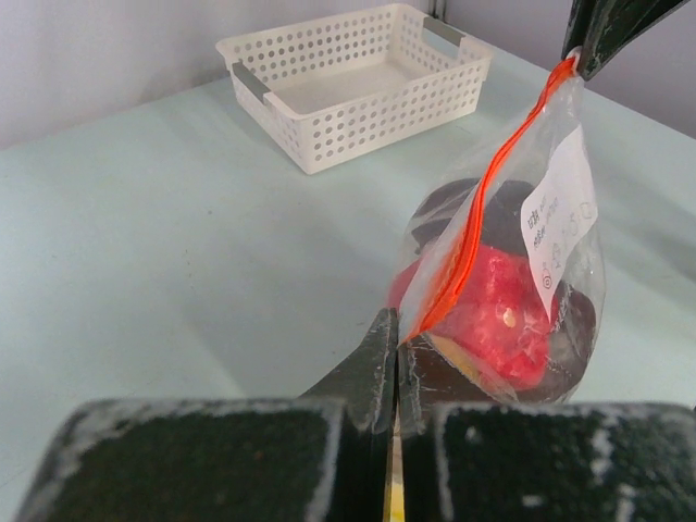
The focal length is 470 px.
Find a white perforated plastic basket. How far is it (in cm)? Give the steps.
Pixel: (345, 84)
Endpoints: (250, 113), (460, 33)
Apparent size = sqrt((460 - 250)^2 + (113 - 33)^2) = 225 px
Actual size: about 30.1 cm
Distance = focal length * actual size / apparent size = 470 * 30.1 / 225 = 62.9 cm
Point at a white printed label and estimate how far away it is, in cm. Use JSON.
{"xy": [559, 206], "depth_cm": 23.0}
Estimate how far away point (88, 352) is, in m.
0.373
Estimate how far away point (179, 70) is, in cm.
63.6
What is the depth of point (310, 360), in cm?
38.3
